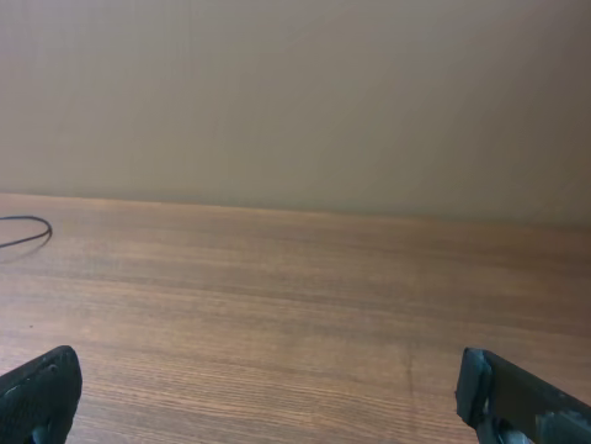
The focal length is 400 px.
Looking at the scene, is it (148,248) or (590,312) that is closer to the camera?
(590,312)

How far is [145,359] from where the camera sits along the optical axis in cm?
33.9

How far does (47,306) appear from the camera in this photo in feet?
1.311

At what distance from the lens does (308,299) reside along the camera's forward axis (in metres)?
0.424

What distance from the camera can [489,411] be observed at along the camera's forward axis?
87 mm

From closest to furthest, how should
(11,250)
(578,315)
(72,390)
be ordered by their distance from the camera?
(72,390)
(578,315)
(11,250)

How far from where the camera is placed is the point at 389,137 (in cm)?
58.5

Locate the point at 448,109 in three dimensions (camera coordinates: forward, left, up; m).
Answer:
(0.560, -0.211, 0.156)

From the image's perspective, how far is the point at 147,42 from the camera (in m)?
0.560

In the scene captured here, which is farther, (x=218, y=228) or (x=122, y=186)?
(x=122, y=186)

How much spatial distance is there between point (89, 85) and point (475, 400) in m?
0.666

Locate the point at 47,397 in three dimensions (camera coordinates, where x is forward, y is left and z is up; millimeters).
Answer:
(78, 51, -36)

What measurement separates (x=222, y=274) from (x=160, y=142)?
0.280 meters

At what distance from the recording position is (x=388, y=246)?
20.94 inches

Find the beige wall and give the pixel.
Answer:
(280,99)

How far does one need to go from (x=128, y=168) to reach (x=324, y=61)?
1.174ft

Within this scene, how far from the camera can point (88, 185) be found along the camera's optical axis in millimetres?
672

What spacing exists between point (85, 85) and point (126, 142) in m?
0.102
